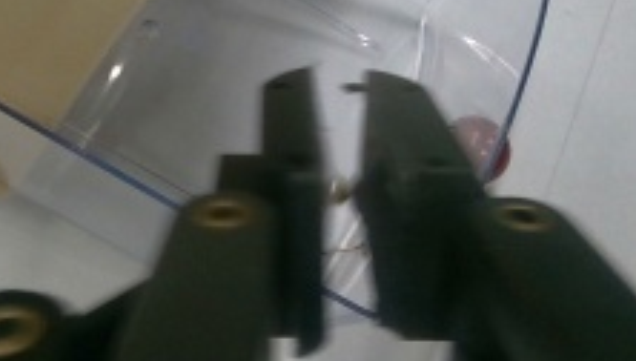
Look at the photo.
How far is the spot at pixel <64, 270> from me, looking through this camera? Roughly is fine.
16 centimetres.

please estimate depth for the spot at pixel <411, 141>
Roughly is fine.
10 centimetres.

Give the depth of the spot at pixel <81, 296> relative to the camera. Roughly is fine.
16 centimetres.

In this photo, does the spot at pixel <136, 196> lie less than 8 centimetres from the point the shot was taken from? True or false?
False.

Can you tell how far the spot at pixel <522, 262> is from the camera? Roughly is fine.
7 centimetres.

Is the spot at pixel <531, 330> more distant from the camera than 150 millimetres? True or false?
False.

